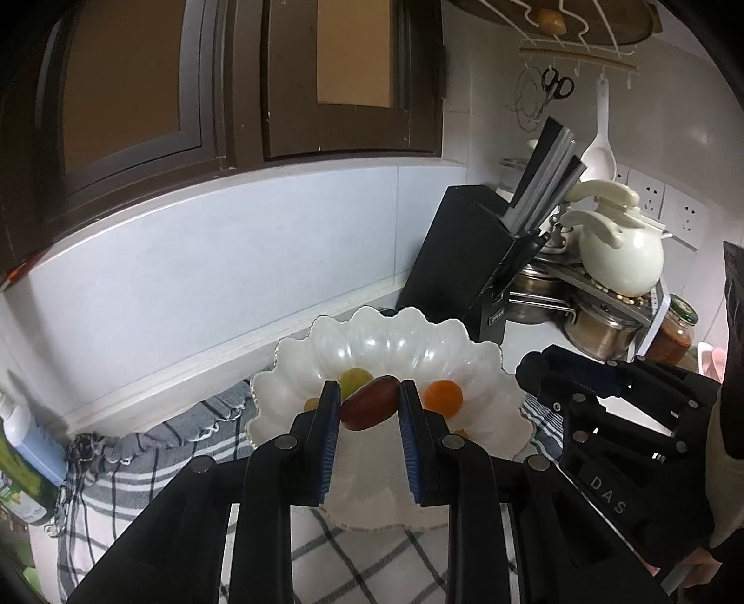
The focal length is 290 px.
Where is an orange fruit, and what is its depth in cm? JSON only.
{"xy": [442, 397], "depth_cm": 29.7}
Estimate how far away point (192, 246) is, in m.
0.257
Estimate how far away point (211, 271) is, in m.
0.284
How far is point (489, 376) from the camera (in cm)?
30.8
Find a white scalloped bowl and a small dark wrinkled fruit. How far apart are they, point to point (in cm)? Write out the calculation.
White scalloped bowl: at (370, 495), depth ≈ 22.9 cm
Small dark wrinkled fruit: at (373, 403), depth ≈ 11.8 cm
Gap across the image ≈ 13.0 cm
Depth gap = 22.9 - 11.8 = 11.1 cm
Straight-line distance = √(gap across the image² + depth gap²) = √(13.0² + 11.1²) = 17.1 cm
